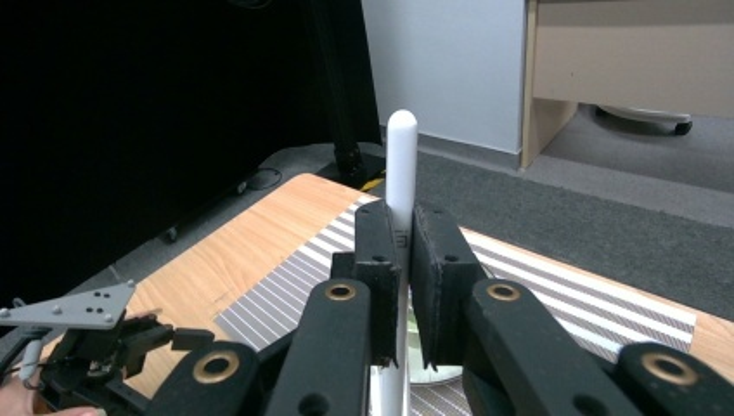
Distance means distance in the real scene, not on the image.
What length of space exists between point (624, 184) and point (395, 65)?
1.073m

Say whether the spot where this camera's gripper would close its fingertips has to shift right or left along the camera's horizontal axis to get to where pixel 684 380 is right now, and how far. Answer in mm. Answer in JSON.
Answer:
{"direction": "right", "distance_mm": 35}

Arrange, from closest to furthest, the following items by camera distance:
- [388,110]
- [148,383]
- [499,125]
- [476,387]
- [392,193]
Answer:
[476,387]
[392,193]
[148,383]
[499,125]
[388,110]

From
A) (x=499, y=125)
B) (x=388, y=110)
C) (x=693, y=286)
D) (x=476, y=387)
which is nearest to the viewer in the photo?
(x=476, y=387)

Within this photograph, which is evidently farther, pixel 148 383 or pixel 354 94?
pixel 354 94

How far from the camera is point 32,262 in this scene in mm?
1230

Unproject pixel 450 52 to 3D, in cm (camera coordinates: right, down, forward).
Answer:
(34.9, -63.4, 152.2)

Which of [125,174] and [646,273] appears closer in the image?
[646,273]

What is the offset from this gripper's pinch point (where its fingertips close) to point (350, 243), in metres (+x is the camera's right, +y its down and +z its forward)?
(-0.030, 0.043, 0.438)

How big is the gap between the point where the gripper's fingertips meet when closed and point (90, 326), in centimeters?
29.8

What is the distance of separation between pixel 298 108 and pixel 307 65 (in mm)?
201

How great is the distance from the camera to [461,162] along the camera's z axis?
1732mm

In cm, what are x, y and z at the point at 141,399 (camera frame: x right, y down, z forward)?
(-18.5, 15.8, 30.8)

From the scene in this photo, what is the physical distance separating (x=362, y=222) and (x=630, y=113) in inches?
75.82

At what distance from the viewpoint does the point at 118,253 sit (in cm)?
143.1

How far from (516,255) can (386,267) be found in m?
0.440

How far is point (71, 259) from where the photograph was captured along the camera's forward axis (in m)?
1.314

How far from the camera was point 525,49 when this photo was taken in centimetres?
131.1

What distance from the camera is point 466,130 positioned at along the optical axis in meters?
1.691

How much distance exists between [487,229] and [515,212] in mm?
140

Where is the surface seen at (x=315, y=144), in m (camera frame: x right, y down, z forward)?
(-0.265, -0.345, 2.026)

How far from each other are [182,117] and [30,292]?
78.2cm

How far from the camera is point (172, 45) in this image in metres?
1.299

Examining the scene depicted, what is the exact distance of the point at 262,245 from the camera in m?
0.589

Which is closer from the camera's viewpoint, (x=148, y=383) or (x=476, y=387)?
(x=476, y=387)

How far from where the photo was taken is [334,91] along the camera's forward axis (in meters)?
1.576

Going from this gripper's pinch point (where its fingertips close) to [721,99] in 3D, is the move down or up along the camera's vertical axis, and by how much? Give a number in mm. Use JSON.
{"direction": "up", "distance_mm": 310}
